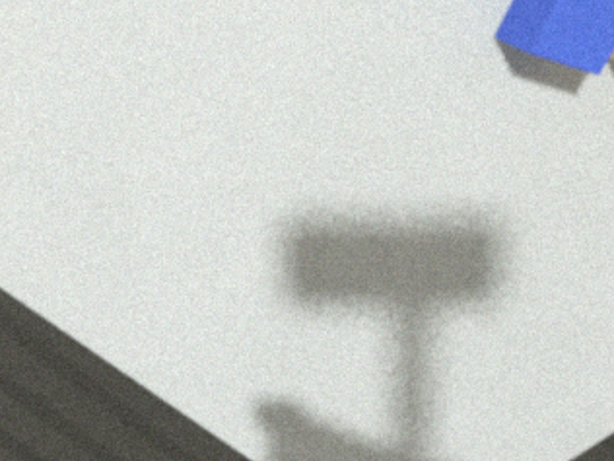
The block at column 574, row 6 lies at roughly 0.229 m from the camera.
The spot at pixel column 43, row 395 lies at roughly 0.279 m from the camera.
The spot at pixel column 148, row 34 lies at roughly 0.228 m from the camera.
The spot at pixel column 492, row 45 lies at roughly 0.255 m from the camera.
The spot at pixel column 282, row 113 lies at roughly 0.249 m from the camera.
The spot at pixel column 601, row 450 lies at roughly 0.352 m from the camera.
